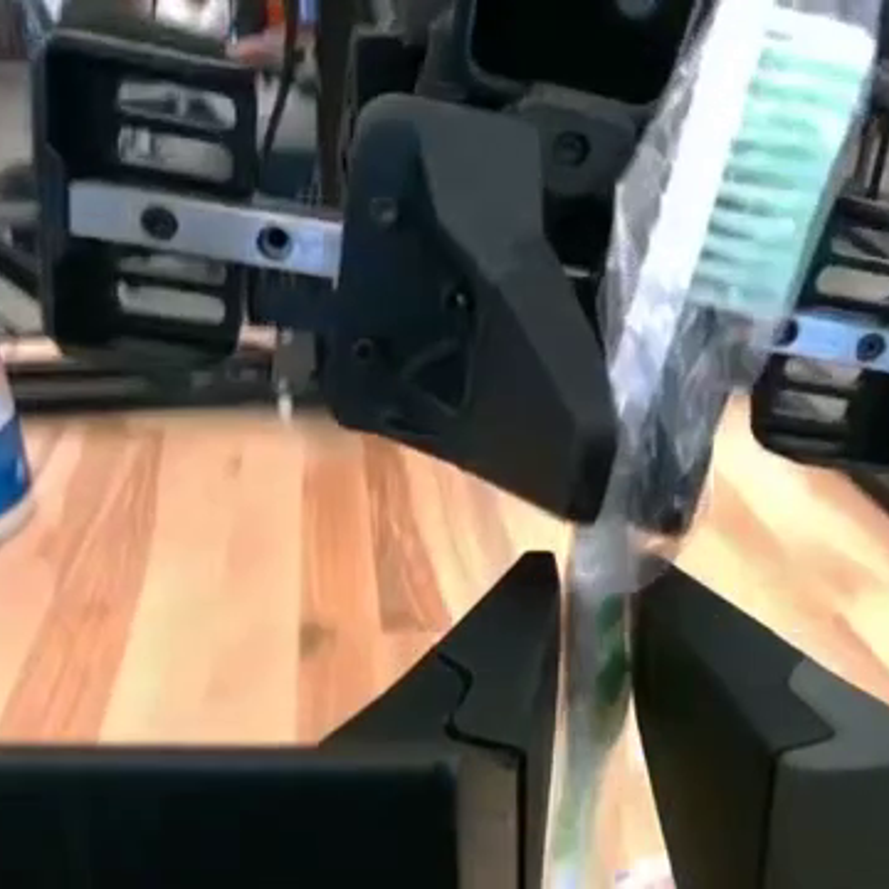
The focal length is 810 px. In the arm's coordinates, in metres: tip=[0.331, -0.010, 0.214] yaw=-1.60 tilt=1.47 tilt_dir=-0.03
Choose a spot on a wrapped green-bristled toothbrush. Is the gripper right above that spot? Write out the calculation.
Wrapped green-bristled toothbrush: pixel (739, 183)
Spot straight below the gripper: (594, 585)
Gap right in the image ≈ 0.012 m
Gap up in the image ≈ 0.003 m
Image right, in the arm's axes = (cos(yaw), sin(yaw)) = (cos(-1.60), sin(-1.60)) = (-0.029, -1.000)
Image up, in the arm's axes = (-sin(yaw), cos(yaw)) = (1.000, -0.029)
Move = gap right × image right + gap up × image up = 0.012 × (-0.029, -1.000) + 0.003 × (1.000, -0.029) = (0.003, -0.012) m
Target = tip + move = (0.331, -0.010) + (0.003, -0.012) = (0.334, -0.022) m
Length of the move = √(0.003² + (-0.012)²) = 0.012 m
Lined up (within 0.02 m)? 0.012 < 0.02, so yes
